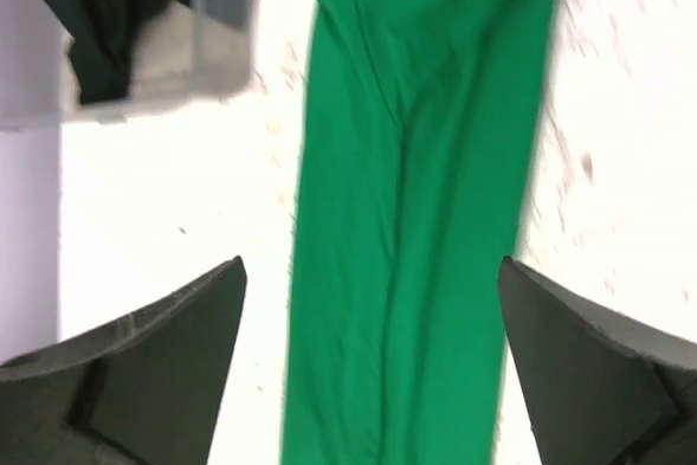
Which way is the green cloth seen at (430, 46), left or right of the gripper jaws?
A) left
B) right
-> B
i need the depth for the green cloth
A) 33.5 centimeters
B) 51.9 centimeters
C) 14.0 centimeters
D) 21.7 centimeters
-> A
